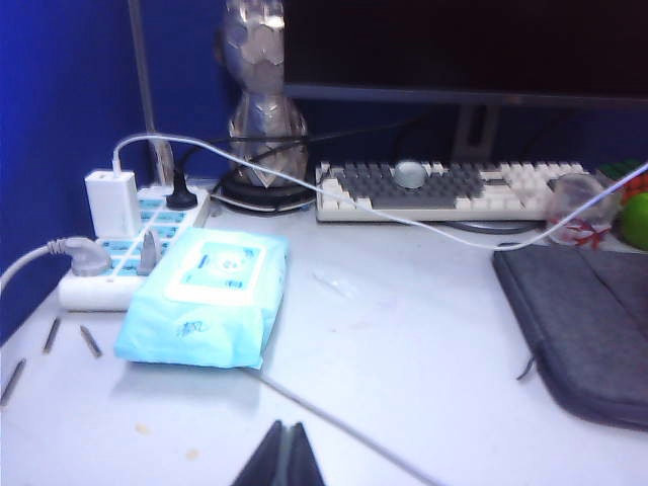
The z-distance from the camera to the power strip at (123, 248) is 50.0 cm.
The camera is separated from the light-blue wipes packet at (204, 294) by 39.4 cm.
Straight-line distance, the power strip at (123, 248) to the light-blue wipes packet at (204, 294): 16.3 cm.
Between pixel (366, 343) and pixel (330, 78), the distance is 35.2 cm.
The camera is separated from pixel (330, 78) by 59.4 cm.
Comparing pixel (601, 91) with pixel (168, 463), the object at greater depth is pixel (601, 91).
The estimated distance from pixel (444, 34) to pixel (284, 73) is 20.9 cm.
